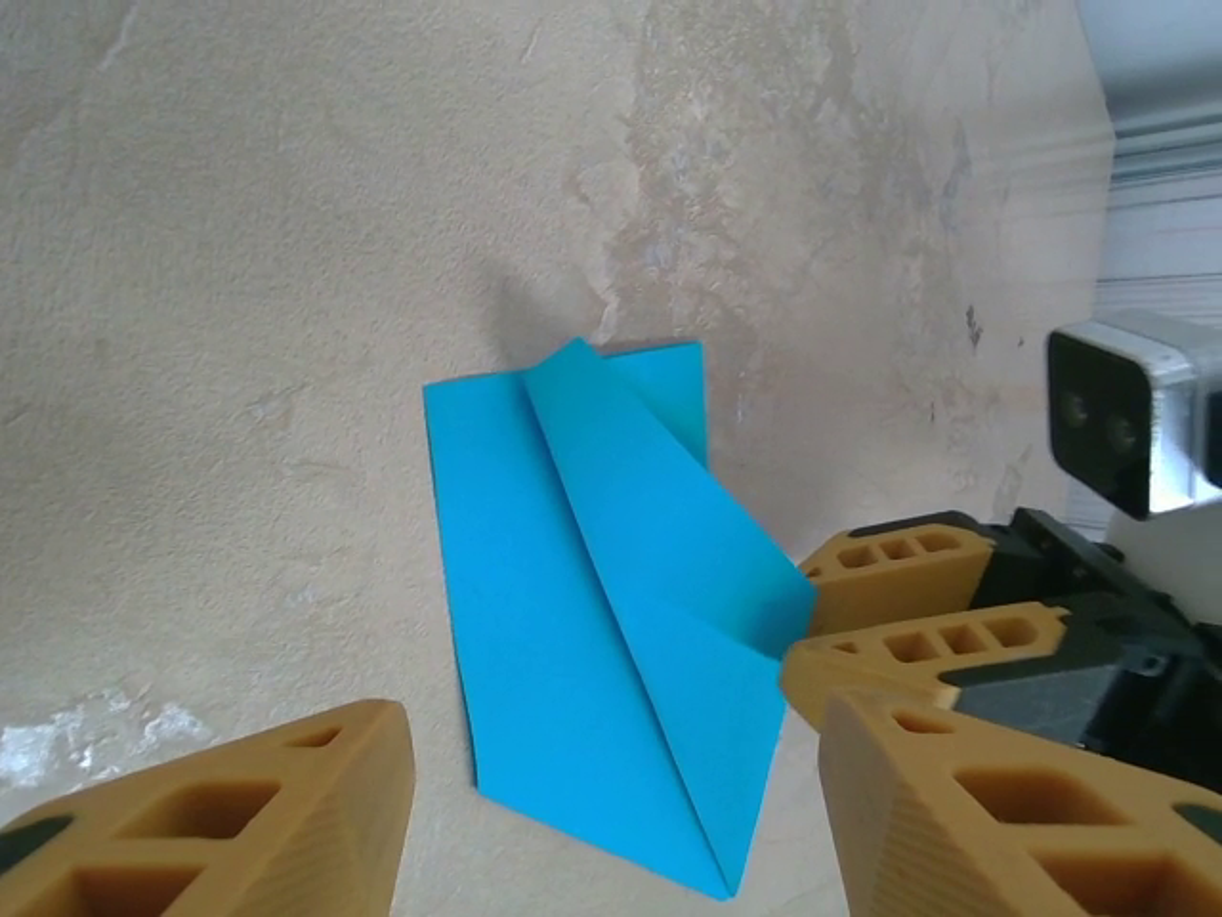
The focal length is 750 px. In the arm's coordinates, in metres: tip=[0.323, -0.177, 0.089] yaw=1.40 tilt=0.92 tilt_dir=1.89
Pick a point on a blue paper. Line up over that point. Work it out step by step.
Blue paper: pixel (625, 612)
Spot straight below the gripper: (316, 612)
Gap right in the image ≈ 0.077 m
Gap up in the image ≈ -0.013 m
Image right, in the arm's axes = (cos(yaw), sin(yaw)) = (cos(1.40), sin(1.40)) = (0.170, 0.985)
Image up, in the arm's axes = (-sin(yaw), cos(yaw)) = (-0.985, 0.170)
Move = gap right · image right + gap up · image up = 0.077 · (0.170, 0.985) + (-0.013) · (-0.985, 0.170) = (0.026, 0.074) m
New position = tip + move = (0.323, -0.177) + (0.026, 0.074) = (0.349, -0.103) m
Distance to move = √(0.026² + 0.074²) = 0.078 m
Lined up to begin with (within 0.02 m)? 0.078 ≥ 0.02, so no
